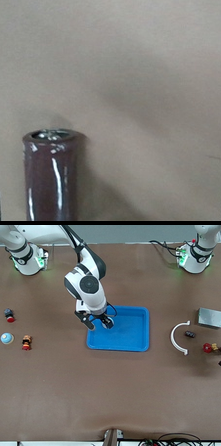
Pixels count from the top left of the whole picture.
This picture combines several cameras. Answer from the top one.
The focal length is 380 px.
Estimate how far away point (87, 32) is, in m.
0.214
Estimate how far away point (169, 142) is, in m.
0.211
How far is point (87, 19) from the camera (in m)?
0.214
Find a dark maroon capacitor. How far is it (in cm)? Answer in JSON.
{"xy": [52, 191], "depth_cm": 19.9}
